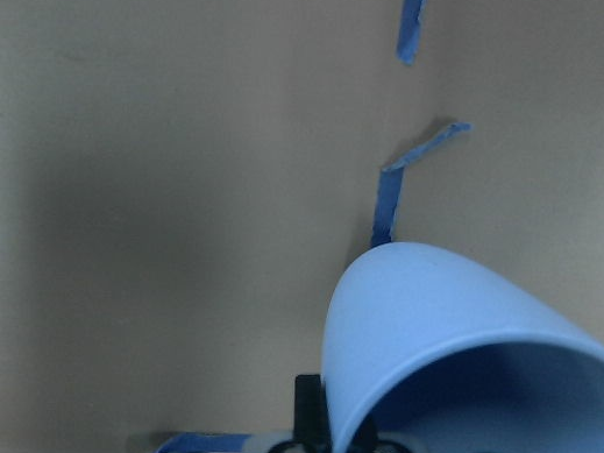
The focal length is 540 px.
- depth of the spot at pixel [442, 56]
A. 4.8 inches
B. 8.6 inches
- B
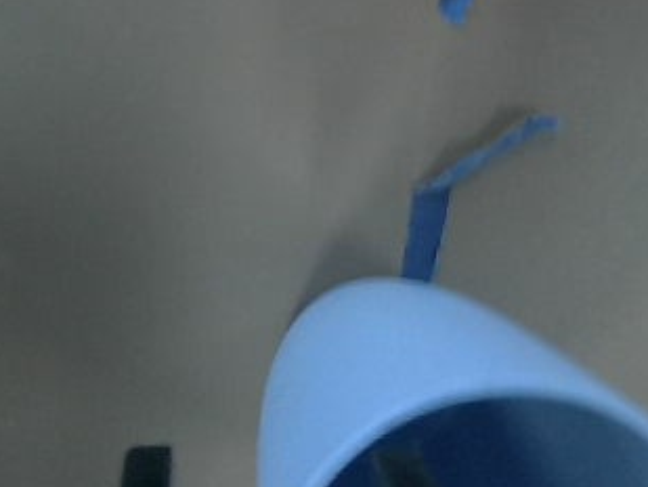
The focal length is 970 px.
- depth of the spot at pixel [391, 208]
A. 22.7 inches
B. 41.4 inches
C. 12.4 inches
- C
